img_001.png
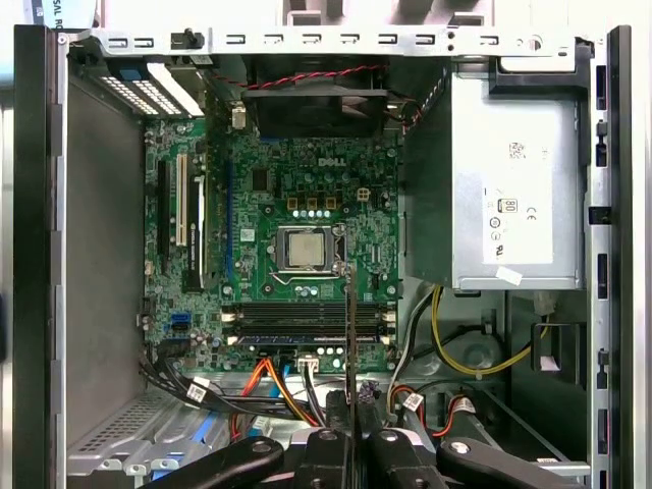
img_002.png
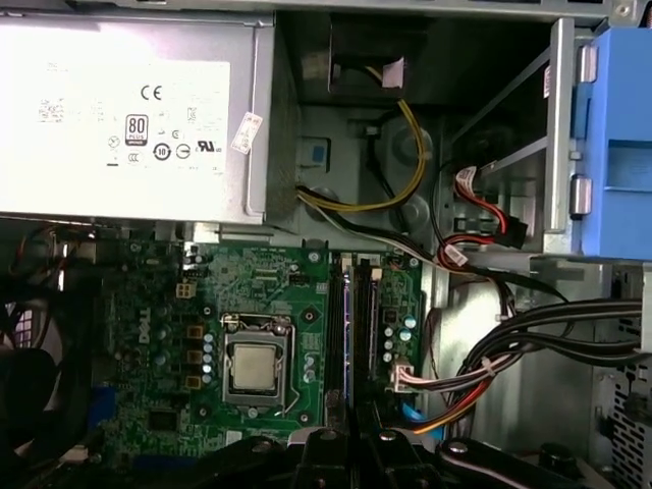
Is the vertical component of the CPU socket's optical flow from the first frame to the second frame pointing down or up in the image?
down

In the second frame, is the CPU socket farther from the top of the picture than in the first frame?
yes

